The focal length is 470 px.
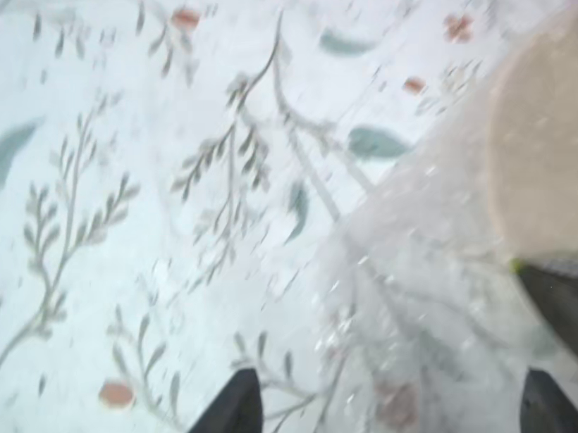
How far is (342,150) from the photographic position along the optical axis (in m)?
0.191

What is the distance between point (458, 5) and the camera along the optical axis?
201mm

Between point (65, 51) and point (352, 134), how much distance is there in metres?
0.119

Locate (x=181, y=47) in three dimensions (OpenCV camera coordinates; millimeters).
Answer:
(-44, -67, 204)

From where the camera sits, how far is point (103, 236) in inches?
7.51

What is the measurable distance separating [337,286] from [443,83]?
92mm

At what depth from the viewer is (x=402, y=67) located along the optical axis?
0.197 metres

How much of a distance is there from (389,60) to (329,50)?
0.027 m

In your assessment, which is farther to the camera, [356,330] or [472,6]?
[472,6]

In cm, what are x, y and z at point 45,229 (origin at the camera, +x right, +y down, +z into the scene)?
(-8.3, 0.2, 19.3)

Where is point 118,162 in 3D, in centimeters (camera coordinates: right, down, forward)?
(-6.2, -2.1, 19.6)

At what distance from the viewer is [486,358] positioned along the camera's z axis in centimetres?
17.3

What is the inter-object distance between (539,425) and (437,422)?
0.094 meters

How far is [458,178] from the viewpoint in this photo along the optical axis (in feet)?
0.610

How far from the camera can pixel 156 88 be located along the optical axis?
201 mm

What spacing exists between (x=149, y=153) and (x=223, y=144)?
27mm

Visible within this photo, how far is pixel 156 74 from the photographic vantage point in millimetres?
202

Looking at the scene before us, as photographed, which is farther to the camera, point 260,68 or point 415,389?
point 260,68

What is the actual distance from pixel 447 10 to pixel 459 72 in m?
0.031

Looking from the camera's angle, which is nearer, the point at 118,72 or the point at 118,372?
the point at 118,372

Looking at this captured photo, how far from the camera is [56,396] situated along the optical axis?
18.2 cm
